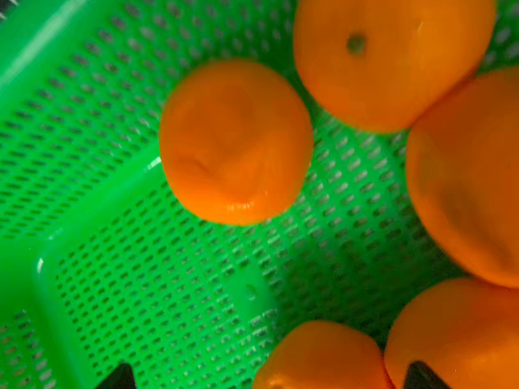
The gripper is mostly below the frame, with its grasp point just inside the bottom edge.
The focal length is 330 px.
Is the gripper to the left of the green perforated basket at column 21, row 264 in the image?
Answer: no
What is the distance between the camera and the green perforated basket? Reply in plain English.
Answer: About 22.5 centimetres from the camera.
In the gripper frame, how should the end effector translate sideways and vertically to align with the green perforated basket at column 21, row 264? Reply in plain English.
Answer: Shift 17.6 centimetres left and 5.0 centimetres down.
